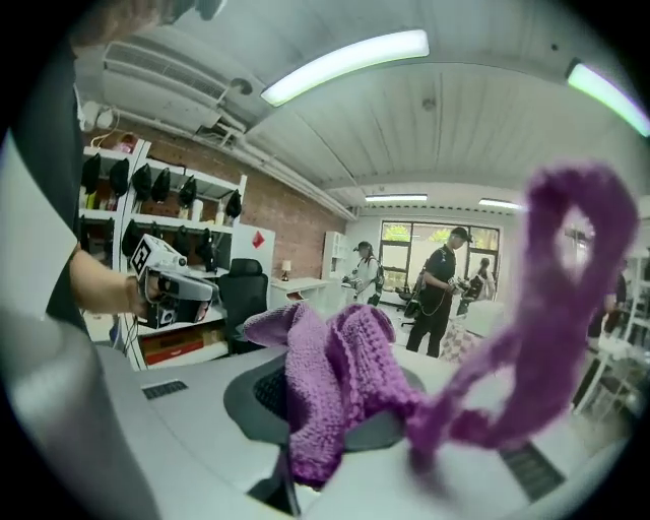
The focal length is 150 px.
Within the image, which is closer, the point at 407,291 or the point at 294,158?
the point at 294,158

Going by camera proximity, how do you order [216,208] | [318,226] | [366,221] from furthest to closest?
[366,221], [318,226], [216,208]

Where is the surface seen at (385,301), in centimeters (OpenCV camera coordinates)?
(182.8, 115.7, 453.6)

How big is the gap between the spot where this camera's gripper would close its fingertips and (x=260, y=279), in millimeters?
1757

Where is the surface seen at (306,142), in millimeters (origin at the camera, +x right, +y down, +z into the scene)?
(-311, -1865, 2001)

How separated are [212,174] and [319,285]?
2.77 meters

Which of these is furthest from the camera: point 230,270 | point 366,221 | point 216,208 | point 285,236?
point 366,221

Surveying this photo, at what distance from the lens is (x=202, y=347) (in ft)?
4.48

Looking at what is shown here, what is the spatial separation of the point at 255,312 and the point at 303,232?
2257 millimetres

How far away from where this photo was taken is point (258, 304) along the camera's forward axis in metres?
1.63

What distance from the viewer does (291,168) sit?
110.05 inches

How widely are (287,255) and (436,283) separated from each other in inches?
103.13

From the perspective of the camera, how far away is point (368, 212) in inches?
186.60

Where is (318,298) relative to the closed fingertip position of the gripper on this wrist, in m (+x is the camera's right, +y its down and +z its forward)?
(-0.173, 0.715, 3.291)

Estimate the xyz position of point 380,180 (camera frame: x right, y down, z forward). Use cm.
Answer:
(103.7, -161.1, 266.5)

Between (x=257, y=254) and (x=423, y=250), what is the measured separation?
4.48m

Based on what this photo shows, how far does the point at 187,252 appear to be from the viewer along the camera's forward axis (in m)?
1.08

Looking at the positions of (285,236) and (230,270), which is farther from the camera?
(285,236)

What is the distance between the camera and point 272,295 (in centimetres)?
250.5

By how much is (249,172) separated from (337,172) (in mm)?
1678

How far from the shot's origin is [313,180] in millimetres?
3309

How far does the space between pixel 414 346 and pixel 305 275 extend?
273.2 centimetres

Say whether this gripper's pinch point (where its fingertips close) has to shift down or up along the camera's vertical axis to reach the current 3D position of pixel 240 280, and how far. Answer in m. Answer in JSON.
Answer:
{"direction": "down", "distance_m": 0.124}

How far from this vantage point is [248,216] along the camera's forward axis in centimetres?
224.3

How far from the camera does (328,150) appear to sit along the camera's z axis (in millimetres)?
2173

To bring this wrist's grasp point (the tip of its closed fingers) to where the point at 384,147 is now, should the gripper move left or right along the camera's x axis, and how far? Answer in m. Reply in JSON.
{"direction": "right", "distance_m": 0.872}

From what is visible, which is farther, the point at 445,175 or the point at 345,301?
the point at 345,301
